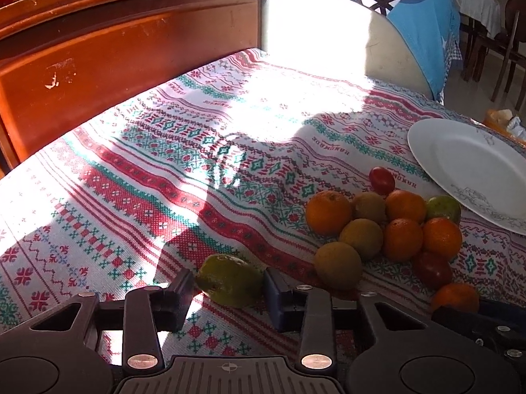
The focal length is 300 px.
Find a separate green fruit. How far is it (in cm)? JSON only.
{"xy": [230, 281], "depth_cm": 13.7}
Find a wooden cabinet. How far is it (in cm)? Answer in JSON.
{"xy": [118, 49], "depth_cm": 28.7}
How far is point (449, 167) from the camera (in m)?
0.240
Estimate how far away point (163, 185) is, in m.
0.225
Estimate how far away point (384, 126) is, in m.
0.308
